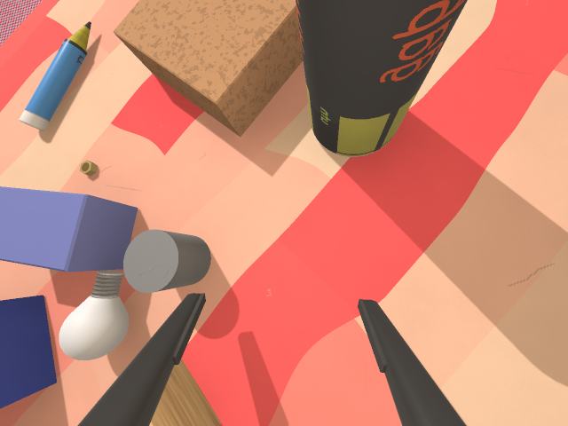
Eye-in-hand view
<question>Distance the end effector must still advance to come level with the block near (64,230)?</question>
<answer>around 0.020 meters</answer>
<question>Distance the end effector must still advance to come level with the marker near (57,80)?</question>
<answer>around 0.123 meters</answer>
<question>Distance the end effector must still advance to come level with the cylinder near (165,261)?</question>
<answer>around 0.006 meters</answer>
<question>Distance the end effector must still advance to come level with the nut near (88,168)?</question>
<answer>around 0.086 meters</answer>
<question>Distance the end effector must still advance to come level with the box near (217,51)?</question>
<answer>around 0.066 meters</answer>
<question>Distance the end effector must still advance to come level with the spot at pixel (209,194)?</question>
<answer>around 0.058 meters</answer>
